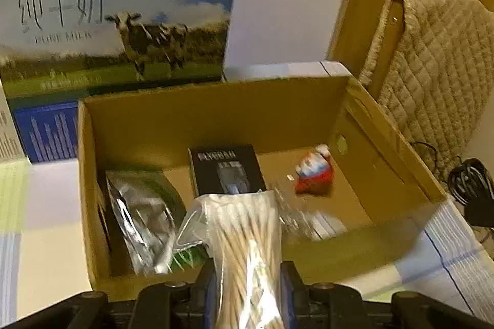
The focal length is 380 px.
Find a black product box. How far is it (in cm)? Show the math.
Pixel: (226, 171)
Edge pixels: (192, 172), (260, 168)
Apparent span = √((260 - 192)² + (172 - 168)²) = 68 px
Actual span ≈ 7.9 cm
Distance from the camera = focal length · actual span / apparent span = 380 · 7.9 / 68 = 44.1 cm
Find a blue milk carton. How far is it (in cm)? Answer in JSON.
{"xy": [109, 5], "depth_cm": 34.6}
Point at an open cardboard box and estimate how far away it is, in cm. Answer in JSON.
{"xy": [386, 138], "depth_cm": 42.6}
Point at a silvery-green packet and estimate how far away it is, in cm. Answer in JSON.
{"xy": [142, 220], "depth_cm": 39.3}
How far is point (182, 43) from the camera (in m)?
0.411
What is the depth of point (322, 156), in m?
0.489
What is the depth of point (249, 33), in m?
1.141
